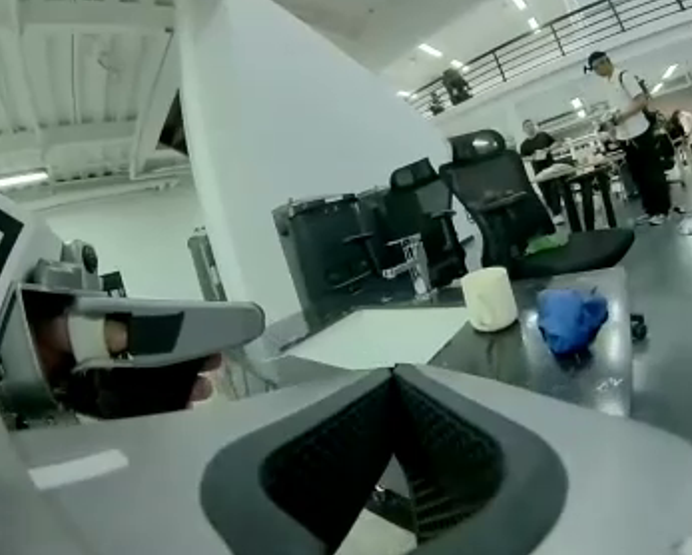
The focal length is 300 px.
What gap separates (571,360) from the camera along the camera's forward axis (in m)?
0.32

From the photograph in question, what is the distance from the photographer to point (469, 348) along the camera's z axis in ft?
1.55

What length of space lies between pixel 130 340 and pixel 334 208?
1.77m

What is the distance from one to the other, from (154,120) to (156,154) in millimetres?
920

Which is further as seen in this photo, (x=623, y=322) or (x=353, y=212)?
(x=353, y=212)

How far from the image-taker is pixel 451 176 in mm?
1356

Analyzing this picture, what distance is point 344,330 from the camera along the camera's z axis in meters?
0.81

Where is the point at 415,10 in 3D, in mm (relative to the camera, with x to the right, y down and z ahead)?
(1286, -5578, 4718)

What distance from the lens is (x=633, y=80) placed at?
1562mm

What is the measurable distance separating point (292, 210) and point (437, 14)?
613.3 centimetres

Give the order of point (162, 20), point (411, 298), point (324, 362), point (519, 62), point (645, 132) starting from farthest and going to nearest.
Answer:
point (519, 62)
point (645, 132)
point (162, 20)
point (411, 298)
point (324, 362)

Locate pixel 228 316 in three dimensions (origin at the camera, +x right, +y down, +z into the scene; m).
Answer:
(-0.070, 0.024, 0.181)

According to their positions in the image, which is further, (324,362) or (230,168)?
(230,168)

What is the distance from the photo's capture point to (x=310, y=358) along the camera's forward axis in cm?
70.1

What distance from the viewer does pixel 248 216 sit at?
1.42 meters

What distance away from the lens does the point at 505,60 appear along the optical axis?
4.49 m

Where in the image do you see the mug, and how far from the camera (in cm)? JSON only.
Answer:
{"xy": [491, 298], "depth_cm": 46.9}

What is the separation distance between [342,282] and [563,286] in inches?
55.40
